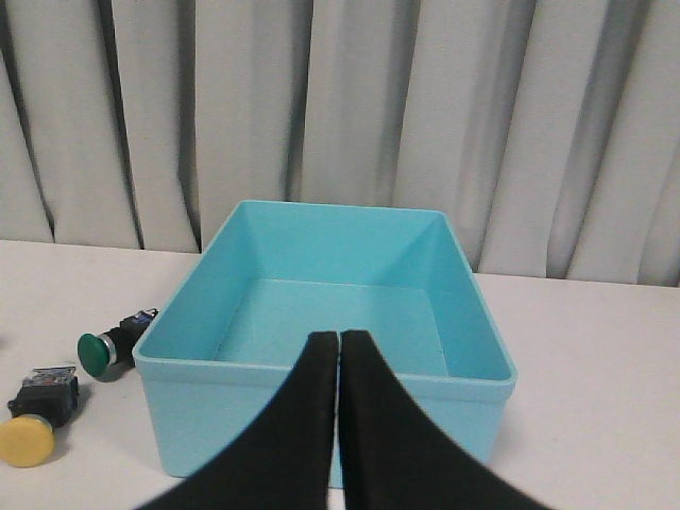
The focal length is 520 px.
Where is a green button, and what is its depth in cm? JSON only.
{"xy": [92, 351], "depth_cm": 44.2}
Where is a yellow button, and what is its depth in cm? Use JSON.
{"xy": [27, 438], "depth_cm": 35.9}
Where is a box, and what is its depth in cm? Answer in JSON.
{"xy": [289, 270], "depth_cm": 62.2}
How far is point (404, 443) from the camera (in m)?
0.071
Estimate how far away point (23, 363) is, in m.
0.470
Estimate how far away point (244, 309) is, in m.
0.562
